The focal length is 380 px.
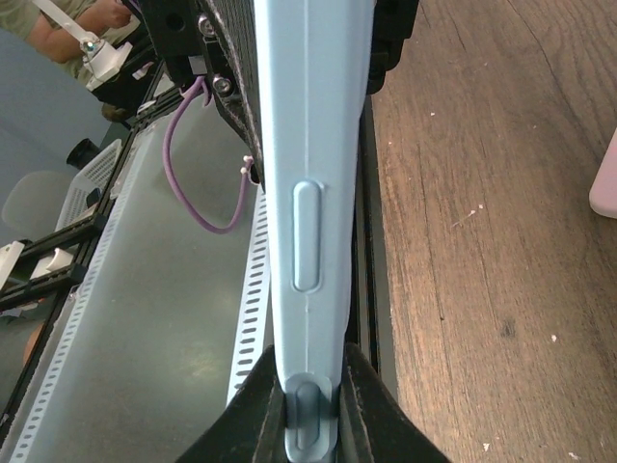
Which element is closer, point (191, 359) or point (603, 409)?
point (603, 409)

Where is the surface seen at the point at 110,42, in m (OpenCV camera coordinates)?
(-0.683, -0.655, 1.295)

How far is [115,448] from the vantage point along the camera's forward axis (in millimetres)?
415

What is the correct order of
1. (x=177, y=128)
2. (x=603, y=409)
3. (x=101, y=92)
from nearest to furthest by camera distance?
(x=603, y=409) → (x=177, y=128) → (x=101, y=92)

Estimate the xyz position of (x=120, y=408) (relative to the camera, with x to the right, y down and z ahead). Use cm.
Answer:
(-22.2, 21.1, 44.3)

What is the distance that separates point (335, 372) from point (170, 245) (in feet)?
1.767

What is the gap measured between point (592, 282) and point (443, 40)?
0.349 meters

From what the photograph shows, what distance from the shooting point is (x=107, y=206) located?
0.767m

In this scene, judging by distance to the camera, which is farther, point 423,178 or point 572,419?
point 423,178

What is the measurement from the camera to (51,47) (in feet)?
4.158

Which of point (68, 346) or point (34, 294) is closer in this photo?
point (68, 346)

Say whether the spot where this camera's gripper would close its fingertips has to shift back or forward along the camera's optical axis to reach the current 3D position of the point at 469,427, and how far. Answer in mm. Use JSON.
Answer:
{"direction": "forward", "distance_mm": 158}

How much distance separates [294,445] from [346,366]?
1.9 cm

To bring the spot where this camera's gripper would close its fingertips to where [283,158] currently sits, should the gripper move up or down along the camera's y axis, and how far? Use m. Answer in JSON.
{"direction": "up", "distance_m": 0.044}

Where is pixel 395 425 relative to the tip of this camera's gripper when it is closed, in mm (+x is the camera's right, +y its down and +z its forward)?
(12, -5, -39)

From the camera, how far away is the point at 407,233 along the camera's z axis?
1.171ft

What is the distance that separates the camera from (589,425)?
0.222 metres

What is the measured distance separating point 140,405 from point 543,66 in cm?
56.4

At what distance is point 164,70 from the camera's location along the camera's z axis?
102.4 centimetres

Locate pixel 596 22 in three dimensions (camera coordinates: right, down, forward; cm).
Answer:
(28.1, -20.3, 36.3)

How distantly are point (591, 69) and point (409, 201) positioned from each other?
0.655 feet

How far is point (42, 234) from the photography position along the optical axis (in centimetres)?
118.3

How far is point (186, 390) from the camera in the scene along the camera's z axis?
40.2 cm

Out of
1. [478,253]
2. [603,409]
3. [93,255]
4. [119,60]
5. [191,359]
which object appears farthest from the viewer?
[119,60]

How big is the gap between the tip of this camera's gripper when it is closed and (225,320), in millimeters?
349

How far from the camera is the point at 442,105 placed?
414mm

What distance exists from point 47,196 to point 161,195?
0.847 m
